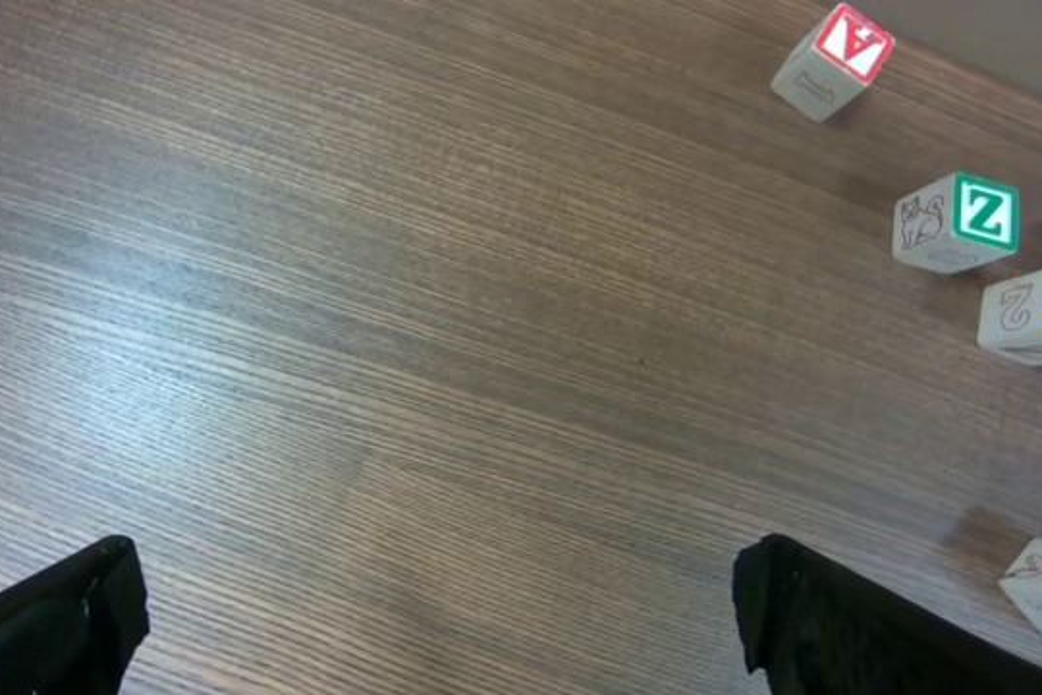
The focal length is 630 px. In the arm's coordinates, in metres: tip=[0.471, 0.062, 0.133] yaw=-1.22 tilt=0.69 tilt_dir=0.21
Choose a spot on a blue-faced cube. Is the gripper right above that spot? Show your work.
Blue-faced cube: at (1021, 327)
Spot straight below the gripper: (405, 523)
Gap right in the picture ≈ 0.255 m
Gap up in the picture ≈ 0.080 m
Picture right, in the arm's axes = (cos(yaw), sin(yaw)) = (cos(-1.22), sin(-1.22)) = (0.344, -0.939)
Picture up, in the arm's axes = (-sin(yaw), cos(yaw)) = (0.939, 0.344)
Move = gap right × picture right + gap up × picture up = 0.255 × (0.344, -0.939) + 0.080 × (0.939, 0.344) = (0.163, -0.212) m
Target = tip + move = (0.471, 0.062) + (0.163, -0.212) = (0.634, -0.150) m
Length of the move = √(0.163² + (-0.212)²) = 0.267 m
Lined up (within 0.02 m)? 0.267 ≥ 0.02, so no
